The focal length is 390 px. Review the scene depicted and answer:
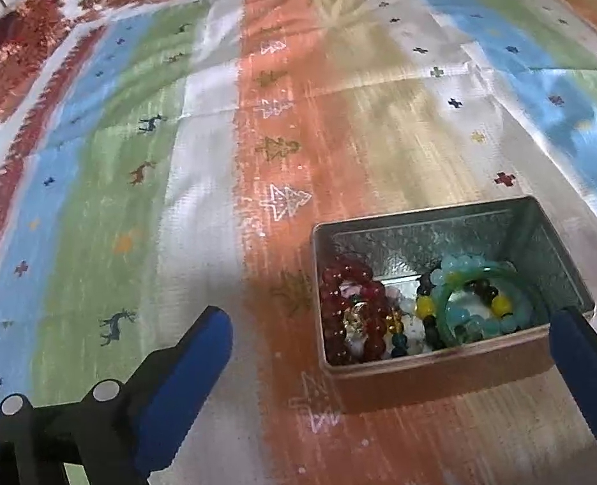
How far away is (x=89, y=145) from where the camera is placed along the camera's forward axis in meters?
0.406

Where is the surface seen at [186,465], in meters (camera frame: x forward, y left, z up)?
(0.204, 0.075, -0.134)

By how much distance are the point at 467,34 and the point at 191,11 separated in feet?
1.566

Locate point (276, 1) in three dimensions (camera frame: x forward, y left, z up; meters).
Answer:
(0.575, 0.056, 0.399)

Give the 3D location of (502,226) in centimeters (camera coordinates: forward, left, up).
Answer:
(22.6, -13.0, 0.8)

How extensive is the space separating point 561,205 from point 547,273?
111 mm

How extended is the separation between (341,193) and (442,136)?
12.0 cm

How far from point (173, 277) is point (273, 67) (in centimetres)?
29.6

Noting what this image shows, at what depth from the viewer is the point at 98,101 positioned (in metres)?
0.464

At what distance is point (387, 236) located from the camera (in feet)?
0.759

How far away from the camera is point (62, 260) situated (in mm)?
312

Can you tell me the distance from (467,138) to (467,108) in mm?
50

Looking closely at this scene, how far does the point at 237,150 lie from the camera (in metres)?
0.366

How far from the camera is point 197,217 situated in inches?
12.55

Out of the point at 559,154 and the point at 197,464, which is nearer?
the point at 197,464

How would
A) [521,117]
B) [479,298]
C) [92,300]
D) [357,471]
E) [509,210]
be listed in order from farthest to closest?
[521,117]
[92,300]
[479,298]
[509,210]
[357,471]

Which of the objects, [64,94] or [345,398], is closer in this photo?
[345,398]

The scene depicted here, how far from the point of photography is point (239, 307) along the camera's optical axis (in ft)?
0.872

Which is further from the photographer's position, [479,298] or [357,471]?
[479,298]

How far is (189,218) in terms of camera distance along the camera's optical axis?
0.320 meters

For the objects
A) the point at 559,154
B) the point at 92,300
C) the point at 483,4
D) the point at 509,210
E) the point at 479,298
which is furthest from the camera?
the point at 483,4

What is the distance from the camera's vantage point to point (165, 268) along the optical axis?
0.291m

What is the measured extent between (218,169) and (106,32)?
517mm
